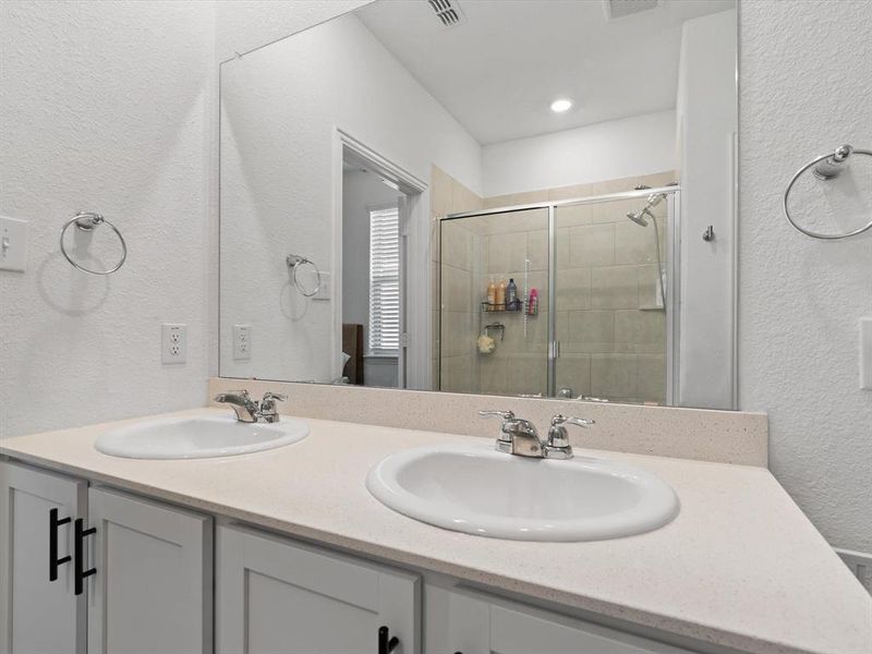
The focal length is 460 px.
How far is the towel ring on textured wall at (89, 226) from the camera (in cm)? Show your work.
Edges: (58, 244), (127, 244)
Real size ≈ 17.9 cm
Size in the image = 127 - 58 = 69 px
Distance from the camera = focal length × real size / size in the image = 460 × 17.9 / 69 = 119.3 cm
